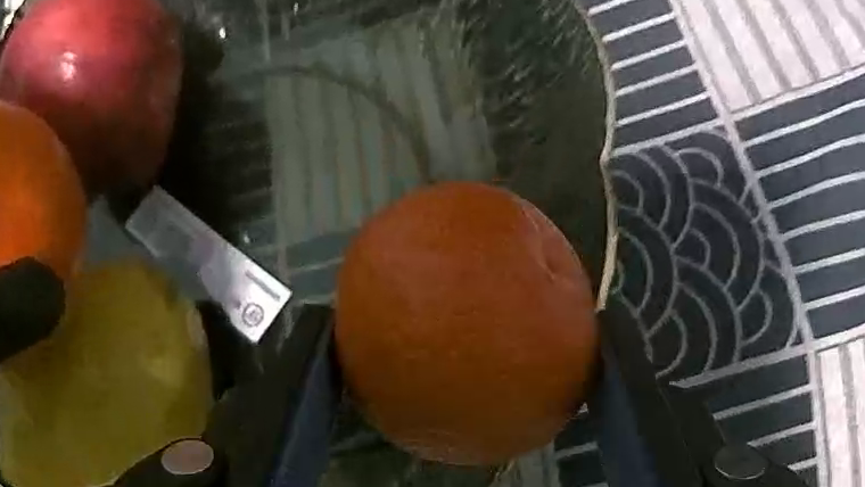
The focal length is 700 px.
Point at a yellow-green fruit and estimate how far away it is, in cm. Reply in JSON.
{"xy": [122, 379], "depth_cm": 15.8}
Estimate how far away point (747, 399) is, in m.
0.16
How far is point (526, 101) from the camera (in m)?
0.21
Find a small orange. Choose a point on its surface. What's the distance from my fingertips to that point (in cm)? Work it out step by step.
Where the fingertips would meet: pixel (467, 346), depth ~ 12.9 cm
Small orange: pixel (463, 297), depth ~ 9.9 cm
Ahead = object depth - fingertip depth = 9.9 - 12.9 = -3.0 cm
Right of the fingertips ~ -0.1 cm
Down from the fingertips ~ -1.6 cm
Total distance = sqrt(ahead**2 + right**2 + down**2) = sqrt((-3.0)**2 + (-0.1)**2 + (-1.6)**2) = 3.4 cm
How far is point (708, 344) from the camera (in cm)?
17.1
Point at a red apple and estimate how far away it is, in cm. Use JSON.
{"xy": [96, 55], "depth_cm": 19.6}
